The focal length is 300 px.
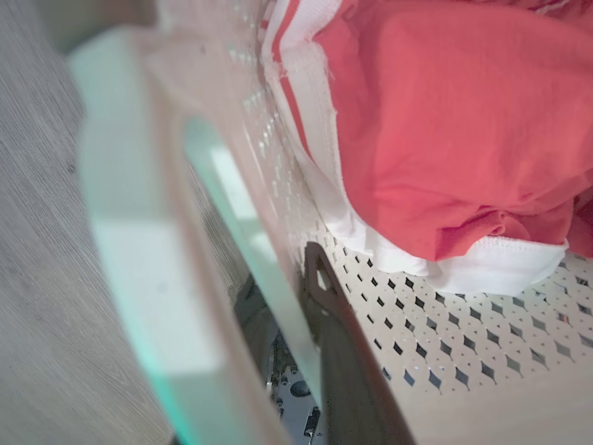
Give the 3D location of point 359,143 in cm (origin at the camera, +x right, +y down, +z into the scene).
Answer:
(2.3, -2.9, 10.9)

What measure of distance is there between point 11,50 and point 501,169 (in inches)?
18.96

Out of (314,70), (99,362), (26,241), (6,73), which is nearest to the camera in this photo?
(314,70)

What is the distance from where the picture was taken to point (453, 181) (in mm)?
119

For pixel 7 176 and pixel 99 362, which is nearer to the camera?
pixel 7 176

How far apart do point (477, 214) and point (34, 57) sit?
0.461m

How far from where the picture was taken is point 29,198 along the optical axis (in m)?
0.387

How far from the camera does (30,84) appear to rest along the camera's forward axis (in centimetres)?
33.6

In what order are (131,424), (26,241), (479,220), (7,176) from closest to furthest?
(479,220), (7,176), (26,241), (131,424)

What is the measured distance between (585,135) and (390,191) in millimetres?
72

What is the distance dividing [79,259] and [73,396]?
0.959 feet

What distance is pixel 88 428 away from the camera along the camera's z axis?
56.8cm

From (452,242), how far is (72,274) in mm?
496

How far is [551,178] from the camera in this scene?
0.374ft

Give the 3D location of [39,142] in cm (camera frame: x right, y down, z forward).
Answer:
(-31.5, -9.8, 36.2)

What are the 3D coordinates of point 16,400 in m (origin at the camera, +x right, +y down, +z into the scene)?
(-0.504, 0.320, 0.529)

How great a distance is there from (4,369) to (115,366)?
7.60 inches

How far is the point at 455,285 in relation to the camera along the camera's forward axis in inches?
6.43

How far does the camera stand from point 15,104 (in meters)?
0.343

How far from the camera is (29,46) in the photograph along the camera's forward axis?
0.320 meters

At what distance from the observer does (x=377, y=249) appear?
0.154 metres

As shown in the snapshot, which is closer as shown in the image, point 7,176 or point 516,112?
point 516,112

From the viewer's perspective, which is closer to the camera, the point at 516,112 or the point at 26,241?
the point at 516,112
